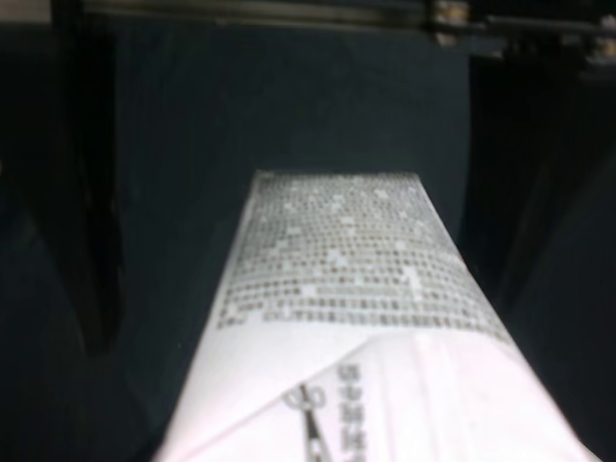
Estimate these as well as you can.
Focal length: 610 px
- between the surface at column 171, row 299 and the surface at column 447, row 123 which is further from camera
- The surface at column 447, row 123
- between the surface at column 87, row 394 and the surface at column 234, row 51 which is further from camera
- The surface at column 234, row 51
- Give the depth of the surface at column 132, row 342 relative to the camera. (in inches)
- About 15 inches
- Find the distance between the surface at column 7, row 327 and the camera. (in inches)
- About 15 inches
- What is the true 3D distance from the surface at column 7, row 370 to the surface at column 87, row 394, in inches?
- About 2 inches
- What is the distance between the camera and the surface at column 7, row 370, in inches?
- About 15 inches
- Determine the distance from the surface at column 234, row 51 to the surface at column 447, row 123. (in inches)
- About 7 inches
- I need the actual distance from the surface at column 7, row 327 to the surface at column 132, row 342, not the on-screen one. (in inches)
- About 3 inches
